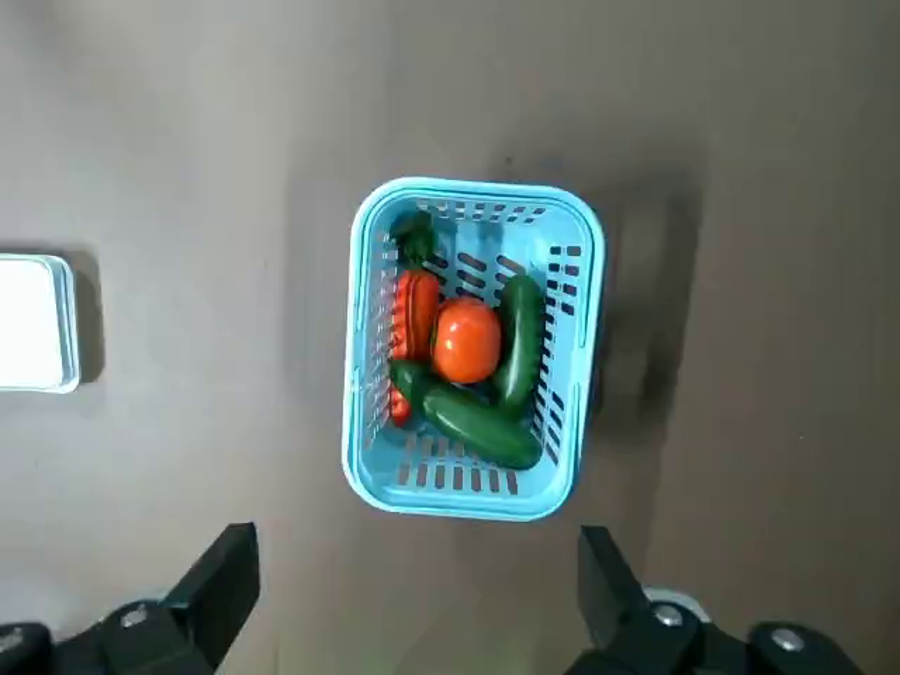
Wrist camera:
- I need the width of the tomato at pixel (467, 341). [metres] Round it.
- ~0.06 metres.
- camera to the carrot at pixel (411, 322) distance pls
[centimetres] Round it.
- ~55 centimetres.
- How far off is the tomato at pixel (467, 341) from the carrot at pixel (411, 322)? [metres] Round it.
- ~0.07 metres.
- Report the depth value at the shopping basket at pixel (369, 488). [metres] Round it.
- ~0.46 metres.
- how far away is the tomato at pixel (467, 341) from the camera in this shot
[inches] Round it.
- ~20 inches.
